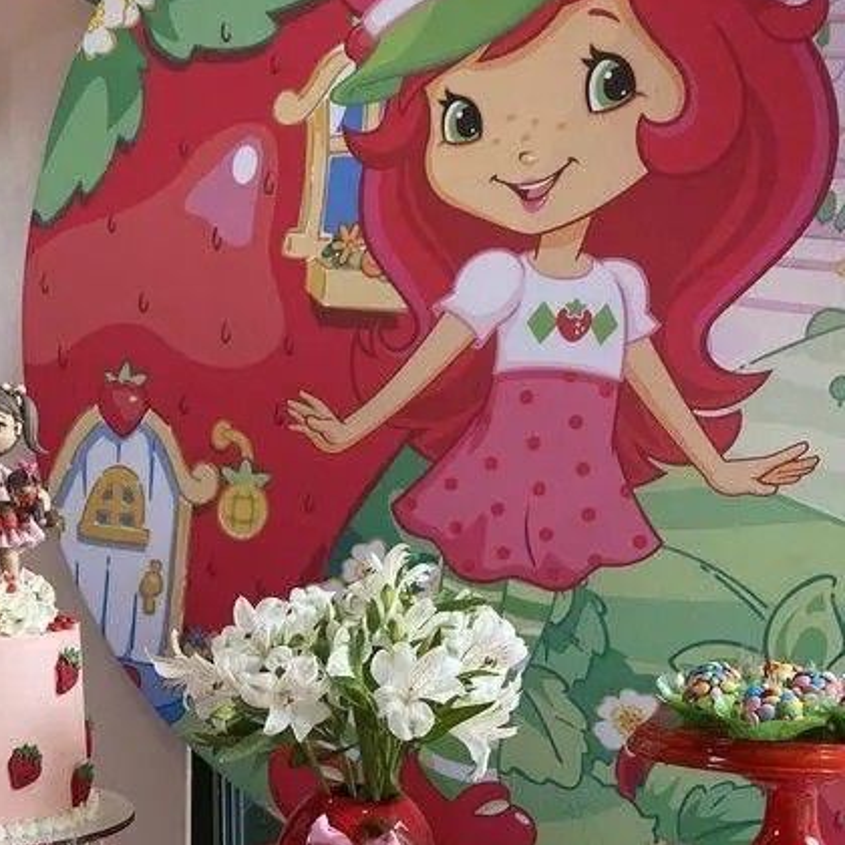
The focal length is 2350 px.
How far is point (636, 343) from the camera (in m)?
2.269
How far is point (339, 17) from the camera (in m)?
2.393
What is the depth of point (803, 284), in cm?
216.2
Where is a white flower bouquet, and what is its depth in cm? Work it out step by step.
Location: (355, 672)
Edge pixels: (170, 681), (524, 656)
Span in the image = sqrt((524 - 170)^2 + (681 - 656)^2) = 355 px
True span: about 25.6 cm
Depth = focal length * true span / span in the image = 2350 * 25.6 / 355 = 169.5 cm
